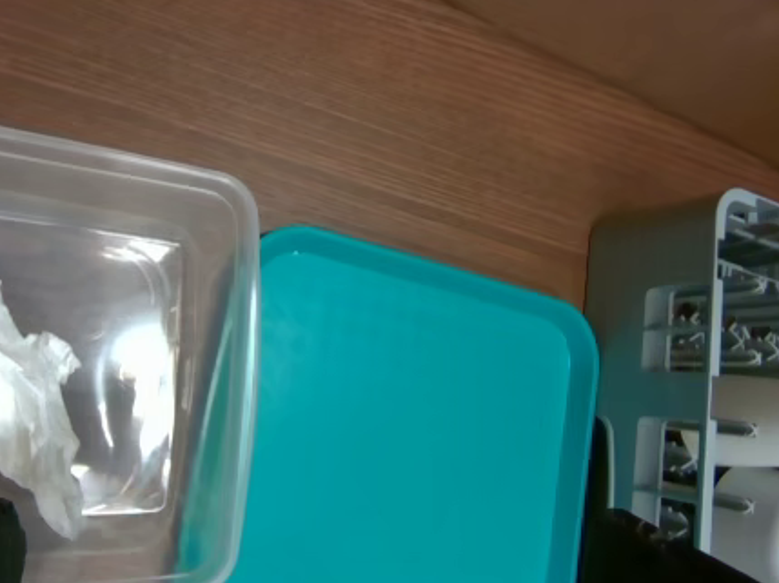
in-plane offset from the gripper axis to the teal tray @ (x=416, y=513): right by 76 mm and down by 225 mm
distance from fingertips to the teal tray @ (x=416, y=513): 336 mm
